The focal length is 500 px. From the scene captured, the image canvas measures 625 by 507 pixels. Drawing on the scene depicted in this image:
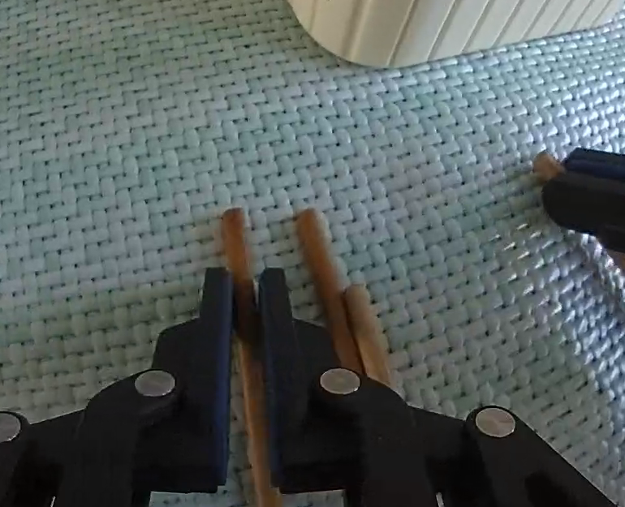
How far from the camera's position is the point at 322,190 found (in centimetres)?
13.9

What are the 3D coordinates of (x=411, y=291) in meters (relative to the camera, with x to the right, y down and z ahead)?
(0.026, 0.011, 0.133)

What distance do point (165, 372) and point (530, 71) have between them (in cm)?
15.7

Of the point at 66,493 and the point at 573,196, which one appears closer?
the point at 66,493

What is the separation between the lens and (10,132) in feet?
0.425

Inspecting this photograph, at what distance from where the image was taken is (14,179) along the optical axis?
0.126 meters

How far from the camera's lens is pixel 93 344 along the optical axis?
4.65 inches

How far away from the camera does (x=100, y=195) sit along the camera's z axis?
12.9 cm

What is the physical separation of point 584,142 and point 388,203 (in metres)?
0.081

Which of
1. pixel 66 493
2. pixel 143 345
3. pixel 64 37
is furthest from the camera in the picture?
pixel 64 37

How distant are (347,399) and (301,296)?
1.96 inches

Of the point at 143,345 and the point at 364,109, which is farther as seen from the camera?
the point at 364,109

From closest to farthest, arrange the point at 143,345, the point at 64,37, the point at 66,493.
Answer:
the point at 66,493 → the point at 143,345 → the point at 64,37

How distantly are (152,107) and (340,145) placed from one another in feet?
0.188

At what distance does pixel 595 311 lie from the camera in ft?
0.454

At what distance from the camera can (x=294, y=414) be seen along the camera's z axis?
8.2 centimetres

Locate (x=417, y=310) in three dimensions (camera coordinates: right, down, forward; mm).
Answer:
(28, 16, 132)

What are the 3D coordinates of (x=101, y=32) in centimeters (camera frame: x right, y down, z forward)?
(-7.0, -7.2, 14.5)

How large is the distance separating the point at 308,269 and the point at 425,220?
0.037m

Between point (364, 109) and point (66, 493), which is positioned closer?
point (66, 493)

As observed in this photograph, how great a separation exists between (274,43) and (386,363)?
0.341 ft

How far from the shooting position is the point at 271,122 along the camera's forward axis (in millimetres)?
143

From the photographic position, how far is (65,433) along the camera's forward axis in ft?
0.237
